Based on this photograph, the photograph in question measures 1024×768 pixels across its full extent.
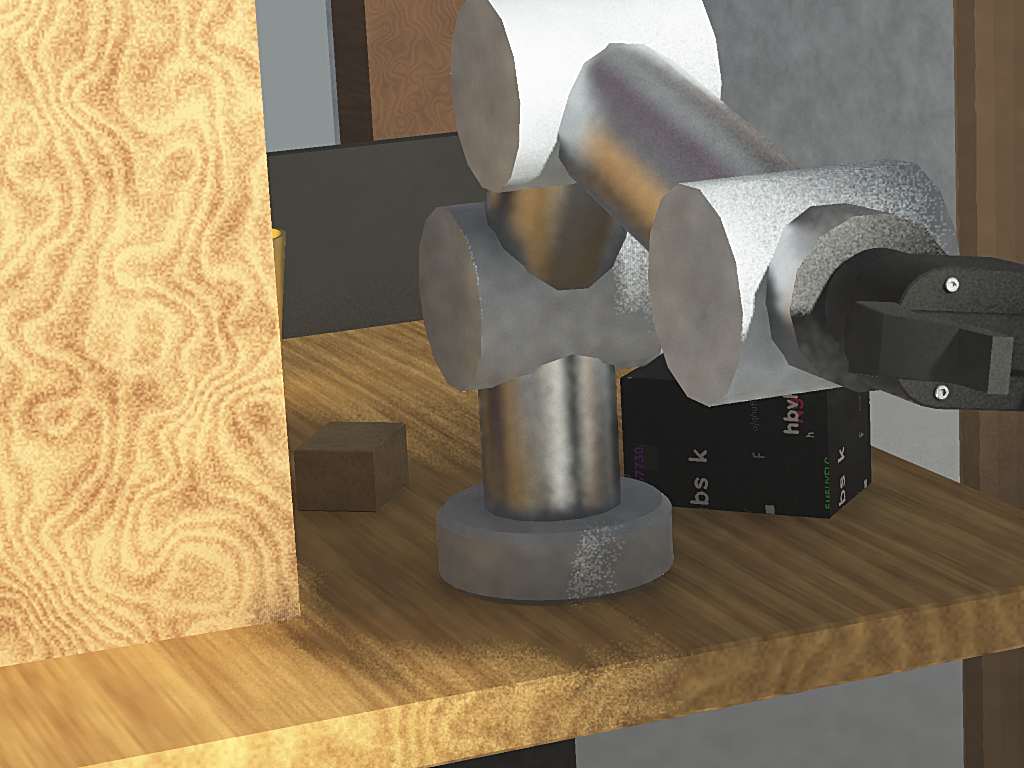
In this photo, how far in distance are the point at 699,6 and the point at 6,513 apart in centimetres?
37.9

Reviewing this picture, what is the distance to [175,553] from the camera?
47.58 inches

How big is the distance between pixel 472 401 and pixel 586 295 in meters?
0.42

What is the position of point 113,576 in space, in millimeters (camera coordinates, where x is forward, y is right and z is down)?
(1200, -181, 87)

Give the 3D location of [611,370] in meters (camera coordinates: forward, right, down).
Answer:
(1.250, 0.047, -0.006)

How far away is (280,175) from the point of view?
5.955 feet

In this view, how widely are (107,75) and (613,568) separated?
1.061 feet

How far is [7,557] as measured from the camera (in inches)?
46.51

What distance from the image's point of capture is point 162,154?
116.9 cm

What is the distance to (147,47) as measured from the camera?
115.8 centimetres

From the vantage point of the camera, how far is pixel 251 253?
1.19 meters

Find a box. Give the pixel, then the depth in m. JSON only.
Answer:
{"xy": [351, 466], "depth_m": 1.399}

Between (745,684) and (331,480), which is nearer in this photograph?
(745,684)

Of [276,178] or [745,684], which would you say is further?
[276,178]

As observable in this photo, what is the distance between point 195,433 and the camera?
47.27 inches

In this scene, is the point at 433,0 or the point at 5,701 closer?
the point at 5,701

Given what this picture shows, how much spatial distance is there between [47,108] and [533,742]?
0.34 metres

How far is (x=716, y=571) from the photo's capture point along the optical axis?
50.06 inches
